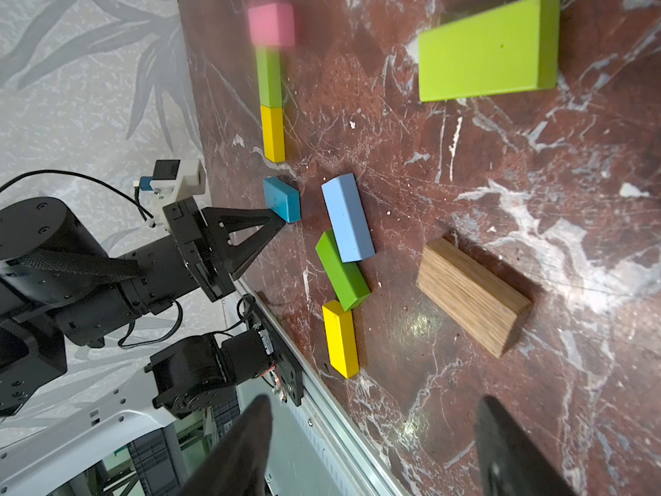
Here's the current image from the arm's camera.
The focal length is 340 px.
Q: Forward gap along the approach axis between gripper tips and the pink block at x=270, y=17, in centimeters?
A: roughly 25.5 cm
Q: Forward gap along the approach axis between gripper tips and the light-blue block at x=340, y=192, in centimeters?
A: roughly 17.0 cm
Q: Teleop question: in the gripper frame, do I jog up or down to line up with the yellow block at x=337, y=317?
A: down
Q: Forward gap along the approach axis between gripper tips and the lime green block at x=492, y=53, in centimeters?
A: roughly 8.7 cm
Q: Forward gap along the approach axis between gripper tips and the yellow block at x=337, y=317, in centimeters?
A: roughly 17.0 cm
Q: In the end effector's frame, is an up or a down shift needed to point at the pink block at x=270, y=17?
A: up
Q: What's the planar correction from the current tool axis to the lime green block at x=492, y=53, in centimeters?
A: right 4.7 cm, up 8.0 cm
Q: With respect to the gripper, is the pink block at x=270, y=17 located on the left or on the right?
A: left
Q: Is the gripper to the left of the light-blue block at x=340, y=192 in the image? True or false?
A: false
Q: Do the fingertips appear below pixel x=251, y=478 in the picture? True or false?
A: false
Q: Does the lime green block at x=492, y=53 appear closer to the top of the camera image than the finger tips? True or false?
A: true
